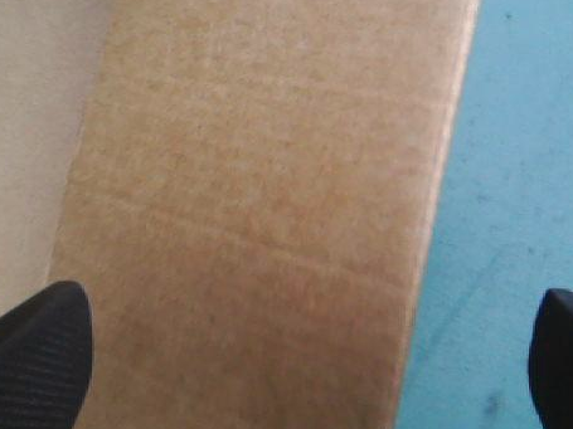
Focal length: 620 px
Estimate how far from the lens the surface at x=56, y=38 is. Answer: 9.3 in
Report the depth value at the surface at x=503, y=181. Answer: 9.2 in
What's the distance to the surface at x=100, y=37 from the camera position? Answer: 9.3 in
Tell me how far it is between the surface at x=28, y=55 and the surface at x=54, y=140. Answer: 1.3 in
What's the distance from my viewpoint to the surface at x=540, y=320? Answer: 4.7 in
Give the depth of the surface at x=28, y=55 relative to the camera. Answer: 9.3 in
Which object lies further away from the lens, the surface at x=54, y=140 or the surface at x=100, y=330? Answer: The surface at x=54, y=140
